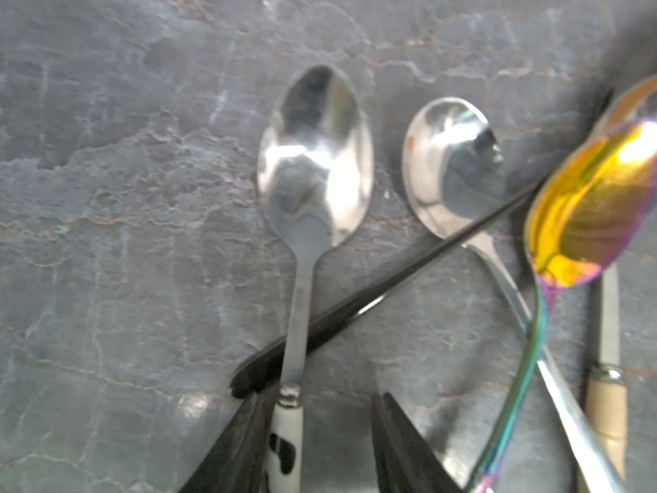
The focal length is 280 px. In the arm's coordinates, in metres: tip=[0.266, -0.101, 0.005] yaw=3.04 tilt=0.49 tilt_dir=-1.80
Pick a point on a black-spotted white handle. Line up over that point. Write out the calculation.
Black-spotted white handle: at (286, 448)
Going straight down, the gripper lands at: (317, 400)
Gap right in the picture ≈ -0.010 m
Gap up in the picture ≈ -0.007 m
Picture right, in the arm's axes = (cos(yaw), sin(yaw)) = (cos(3.04), sin(3.04)) = (-0.995, 0.101)
Picture up, in the arm's axes = (-sin(yaw), cos(yaw)) = (-0.101, -0.995)
Move = gap right × picture right + gap up × picture up = -0.010 × (-0.995, 0.101) + (-0.007) × (-0.101, -0.995) = (0.011, 0.006) m
New position = tip + move = (0.266, -0.101) + (0.011, 0.006) = (0.277, -0.095) m
Length of the move = √(0.011² + 0.006²) = 0.013 m
Already lined up (within 0.02 m)? 0.013 < 0.02, so yes
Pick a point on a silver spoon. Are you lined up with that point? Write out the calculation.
Silver spoon: at (451, 166)
Going straight down, the gripper lands at: (317, 400)
Gap right in the picture ≈ 0.046 m
Gap up in the picture ≈ 0.077 m
Picture right, in the arm's axes = (cos(yaw), sin(yaw)) = (cos(3.04), sin(3.04)) = (-0.995, 0.101)
Picture up, in the arm's axes = (-sin(yaw), cos(yaw)) = (-0.101, -0.995)
Move = gap right × picture right + gap up × picture up = 0.046 × (-0.995, 0.101) + 0.077 × (-0.101, -0.995) = (-0.054, -0.072) m
New position = tip + move = (0.266, -0.101) + (-0.054, -0.072) = (0.212, -0.173) m
Length of the move = √((-0.054)² + (-0.072)²) = 0.090 m
Lined up (within 0.02 m)? 0.090 ≥ 0.02, so no
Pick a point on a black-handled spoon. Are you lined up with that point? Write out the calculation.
Black-handled spoon: at (395, 277)
Going straight down, the gripper lands at: (317, 400)
Gap right in the picture ≈ 0.029 m
Gap up in the picture ≈ 0.041 m
Picture right, in the arm's axes = (cos(yaw), sin(yaw)) = (cos(3.04), sin(3.04)) = (-0.995, 0.101)
Picture up, in the arm's axes = (-sin(yaw), cos(yaw)) = (-0.101, -0.995)
Move = gap right × picture right + gap up × picture up = 0.029 × (-0.995, 0.101) + 0.041 × (-0.101, -0.995) = (-0.033, -0.038) m
New position = tip + move = (0.266, -0.101) + (-0.033, -0.038) = (0.233, -0.139) m
Length of the move = √((-0.033)² + (-0.038)²) = 0.050 m
Lined up (within 0.02 m)? 0.050 ≥ 0.02, so no
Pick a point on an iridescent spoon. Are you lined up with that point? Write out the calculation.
Iridescent spoon: at (592, 204)
Going straight down, the gripper lands at: (317, 400)
Gap right in the picture ≈ 0.089 m
Gap up in the picture ≈ 0.063 m
Picture right, in the arm's axes = (cos(yaw), sin(yaw)) = (cos(3.04), sin(3.04)) = (-0.995, 0.101)
Picture up, in the arm's axes = (-sin(yaw), cos(yaw)) = (-0.101, -0.995)
Move = gap right × picture right + gap up × picture up = 0.089 × (-0.995, 0.101) + 0.063 × (-0.101, -0.995) = (-0.095, -0.054) m
New position = tip + move = (0.266, -0.101) + (-0.095, -0.054) = (0.171, -0.155) m
Length of the move = √((-0.095)² + (-0.054)²) = 0.109 m
Lined up (within 0.02 m)? 0.109 ≥ 0.02, so no
